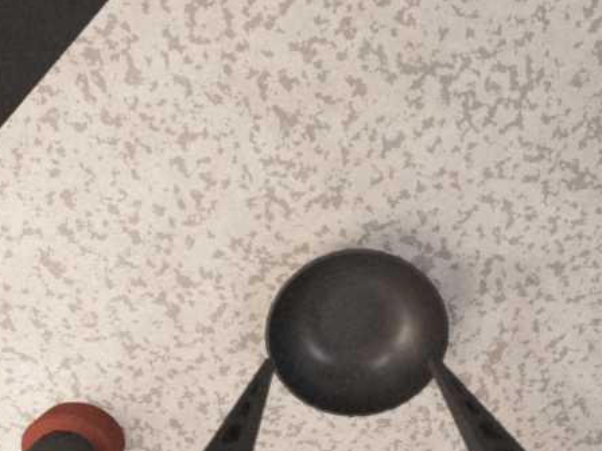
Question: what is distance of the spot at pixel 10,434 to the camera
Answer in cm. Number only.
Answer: 34.5

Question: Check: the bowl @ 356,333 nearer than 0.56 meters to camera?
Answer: yes

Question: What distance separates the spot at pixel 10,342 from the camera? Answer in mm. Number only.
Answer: 328

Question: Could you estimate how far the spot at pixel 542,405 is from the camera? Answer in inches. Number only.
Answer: 11.3

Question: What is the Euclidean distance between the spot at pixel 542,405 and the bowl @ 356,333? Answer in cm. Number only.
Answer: 21.9

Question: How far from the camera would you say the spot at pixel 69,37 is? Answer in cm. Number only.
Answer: 88.5

